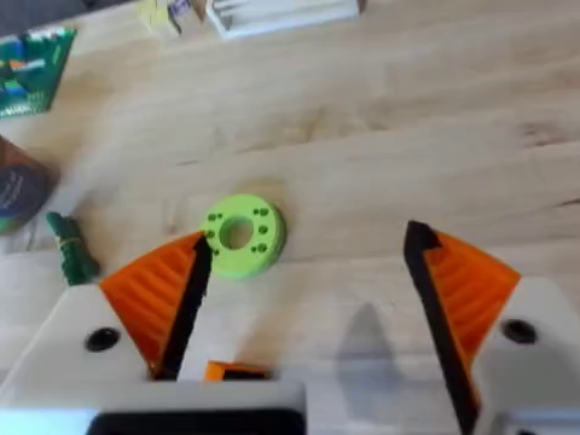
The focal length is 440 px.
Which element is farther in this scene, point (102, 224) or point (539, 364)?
point (102, 224)

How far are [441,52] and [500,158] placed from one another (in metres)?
0.147

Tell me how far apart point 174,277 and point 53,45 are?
71.1 centimetres

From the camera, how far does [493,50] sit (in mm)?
466

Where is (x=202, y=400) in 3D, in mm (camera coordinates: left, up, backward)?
(19, -39, -95)

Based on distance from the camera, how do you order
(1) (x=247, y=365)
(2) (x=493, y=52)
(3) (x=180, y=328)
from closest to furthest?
(3) (x=180, y=328) < (1) (x=247, y=365) < (2) (x=493, y=52)

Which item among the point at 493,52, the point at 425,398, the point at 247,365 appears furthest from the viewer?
the point at 493,52

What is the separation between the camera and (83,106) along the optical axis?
2.085 ft

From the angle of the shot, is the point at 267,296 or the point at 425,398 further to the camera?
the point at 267,296

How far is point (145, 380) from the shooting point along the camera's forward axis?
105 millimetres

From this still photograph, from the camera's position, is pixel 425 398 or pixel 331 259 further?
pixel 331 259

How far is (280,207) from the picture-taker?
1.546ft

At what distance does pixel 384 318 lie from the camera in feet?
1.301

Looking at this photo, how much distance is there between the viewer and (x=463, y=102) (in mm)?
453

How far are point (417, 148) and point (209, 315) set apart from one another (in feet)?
0.891

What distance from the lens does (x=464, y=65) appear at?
0.469m

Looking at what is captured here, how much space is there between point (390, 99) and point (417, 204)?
0.130m

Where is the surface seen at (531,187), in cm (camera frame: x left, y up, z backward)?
(-22.0, 2.7, -40.0)

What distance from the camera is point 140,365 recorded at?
10.9 centimetres

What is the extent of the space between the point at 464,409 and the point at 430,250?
6.4 centimetres

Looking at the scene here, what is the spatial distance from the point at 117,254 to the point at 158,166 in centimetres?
11.7

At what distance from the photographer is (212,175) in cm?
51.5

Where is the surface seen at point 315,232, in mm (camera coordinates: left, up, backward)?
(-26, -15, -448)
